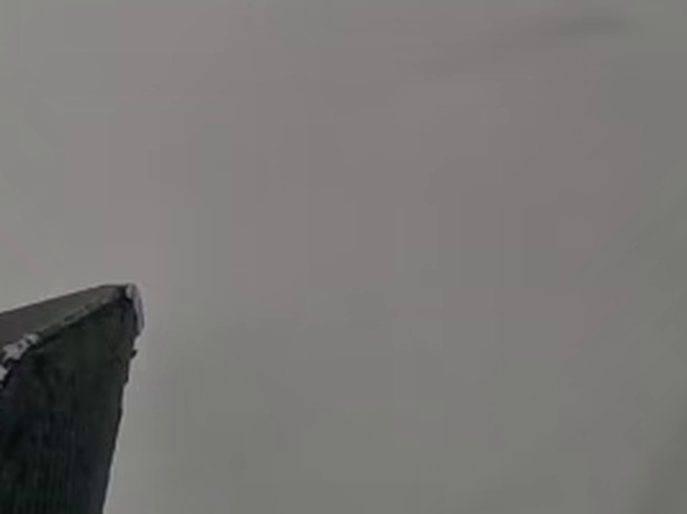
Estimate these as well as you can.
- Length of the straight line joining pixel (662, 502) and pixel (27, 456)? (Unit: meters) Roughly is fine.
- 0.07 meters
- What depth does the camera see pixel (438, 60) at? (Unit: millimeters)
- About 113 millimeters.
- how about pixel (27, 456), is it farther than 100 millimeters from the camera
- no
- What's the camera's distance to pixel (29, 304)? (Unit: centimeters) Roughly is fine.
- The camera is 10 centimeters from pixel (29, 304).
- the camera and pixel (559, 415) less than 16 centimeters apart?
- yes
